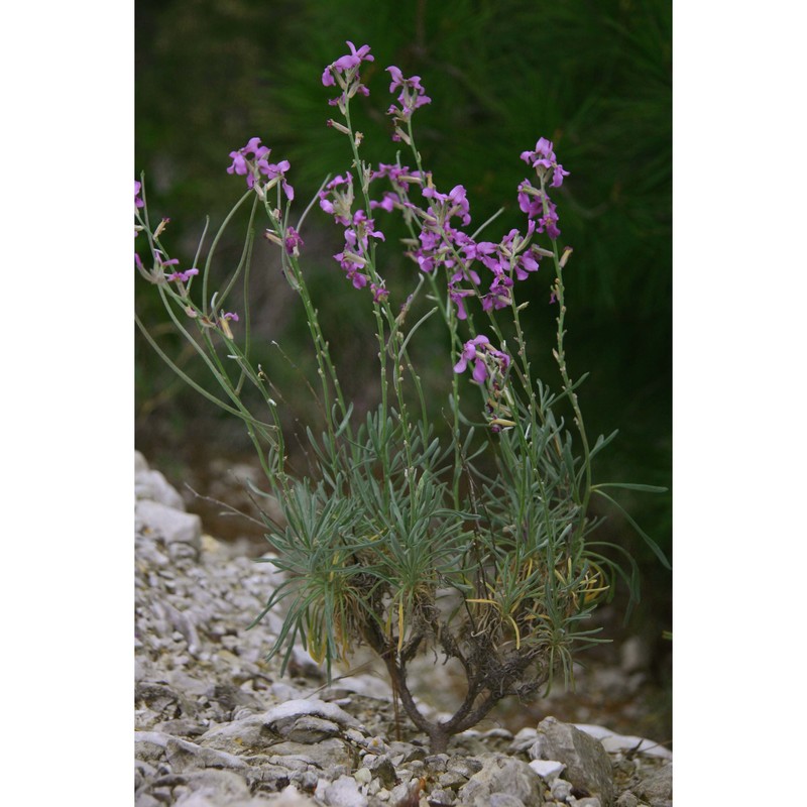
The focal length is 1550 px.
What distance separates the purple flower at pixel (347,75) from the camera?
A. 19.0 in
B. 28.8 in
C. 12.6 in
B
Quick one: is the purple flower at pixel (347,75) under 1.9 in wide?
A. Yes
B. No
A
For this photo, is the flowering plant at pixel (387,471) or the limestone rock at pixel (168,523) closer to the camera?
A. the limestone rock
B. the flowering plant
B
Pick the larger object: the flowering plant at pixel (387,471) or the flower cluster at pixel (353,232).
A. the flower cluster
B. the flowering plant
B
